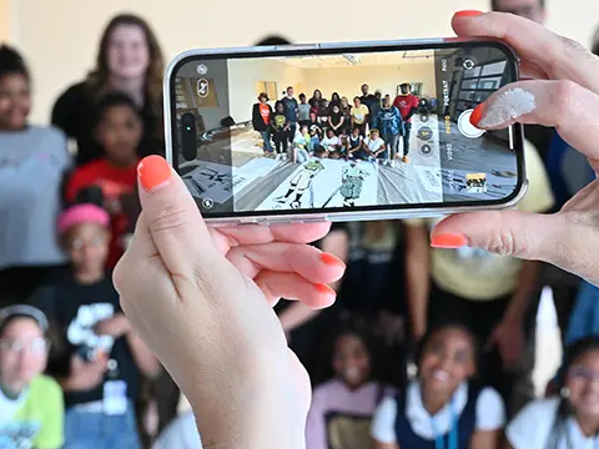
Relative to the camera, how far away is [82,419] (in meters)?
2.37

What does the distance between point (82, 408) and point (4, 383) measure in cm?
23

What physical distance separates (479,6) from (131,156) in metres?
3.50

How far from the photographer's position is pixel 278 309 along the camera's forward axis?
2524mm

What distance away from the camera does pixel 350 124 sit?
0.93 metres

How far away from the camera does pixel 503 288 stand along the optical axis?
247 cm

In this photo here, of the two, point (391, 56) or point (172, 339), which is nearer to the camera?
point (172, 339)

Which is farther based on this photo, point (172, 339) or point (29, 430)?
point (29, 430)

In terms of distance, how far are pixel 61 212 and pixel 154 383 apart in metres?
0.49

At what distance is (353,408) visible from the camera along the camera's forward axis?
2.37m

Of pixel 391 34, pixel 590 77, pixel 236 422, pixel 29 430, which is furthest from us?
pixel 391 34

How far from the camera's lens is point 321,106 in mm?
925

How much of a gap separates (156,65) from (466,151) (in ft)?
6.72

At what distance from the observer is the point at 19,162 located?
8.73 feet

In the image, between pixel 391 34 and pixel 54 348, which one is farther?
pixel 391 34

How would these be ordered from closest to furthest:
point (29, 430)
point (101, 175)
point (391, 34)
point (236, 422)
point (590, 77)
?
point (236, 422) → point (590, 77) → point (29, 430) → point (101, 175) → point (391, 34)

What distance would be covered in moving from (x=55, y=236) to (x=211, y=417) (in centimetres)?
202

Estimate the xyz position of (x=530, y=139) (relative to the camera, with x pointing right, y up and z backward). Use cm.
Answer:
(55, 20, -252)

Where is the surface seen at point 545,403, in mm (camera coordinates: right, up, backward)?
(532, -387, -2256)

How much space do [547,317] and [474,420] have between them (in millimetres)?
1404

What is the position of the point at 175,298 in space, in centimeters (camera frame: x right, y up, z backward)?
(-8, -5, -68)

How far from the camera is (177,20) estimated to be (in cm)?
595

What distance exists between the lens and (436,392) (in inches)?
90.2
